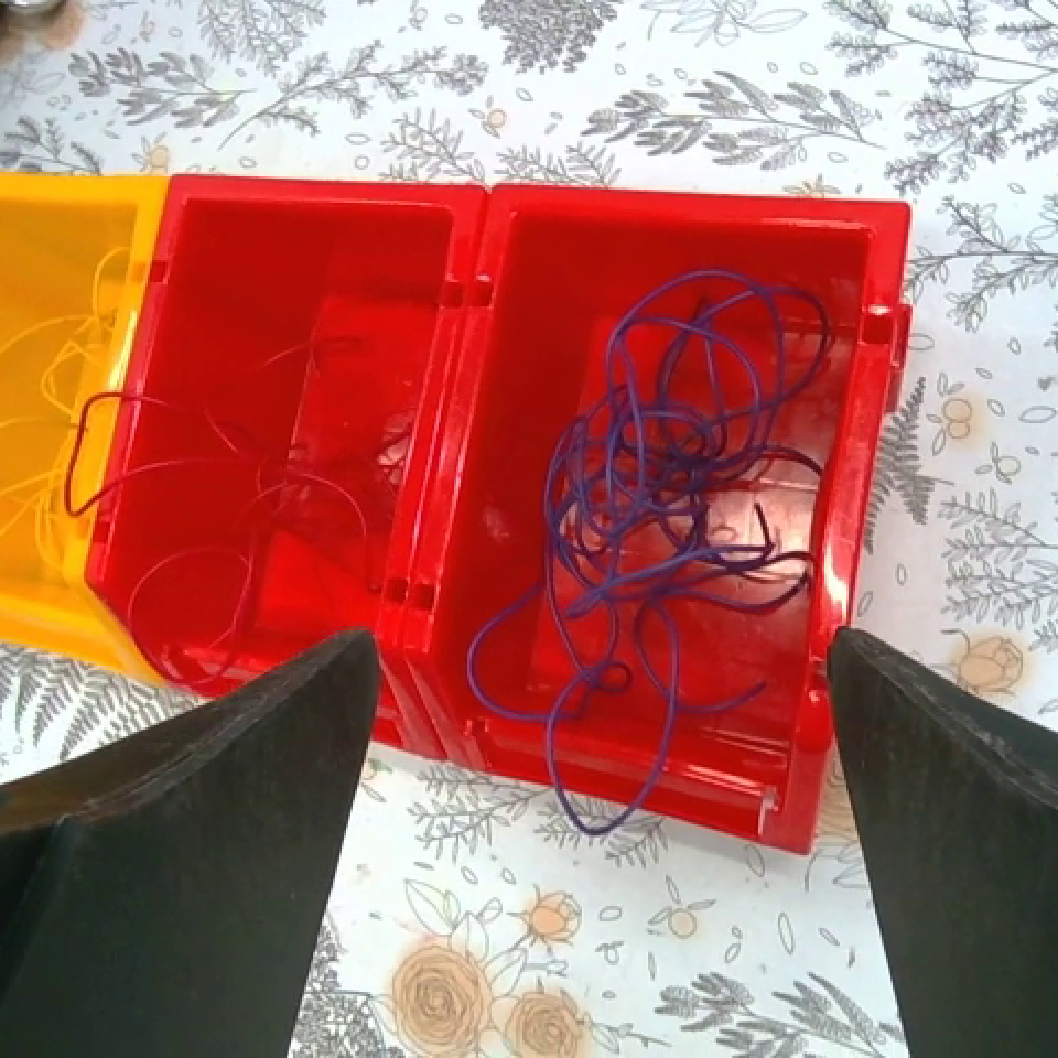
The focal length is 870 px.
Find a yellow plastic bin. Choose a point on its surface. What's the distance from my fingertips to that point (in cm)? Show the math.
Where the fingertips would meet: at (601, 650), depth ≈ 14.9 cm
Yellow plastic bin: at (23, 265), depth ≈ 35.3 cm
Ahead = object depth - fingertip depth = 35.3 - 14.9 = 20.4 cm
Right of the fingertips ≈ -24.0 cm
Down from the fingertips ≈ -13.2 cm
Total distance = sqrt(ahead^2 + right^2 + down^2) = sqrt(20.4^2 + (-24.0)^2 + (-13.2)^2) = 34.2 cm
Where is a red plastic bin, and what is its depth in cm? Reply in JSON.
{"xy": [303, 307], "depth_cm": 34.2}
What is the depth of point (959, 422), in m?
0.284
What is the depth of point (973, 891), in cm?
9.2
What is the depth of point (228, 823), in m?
0.093
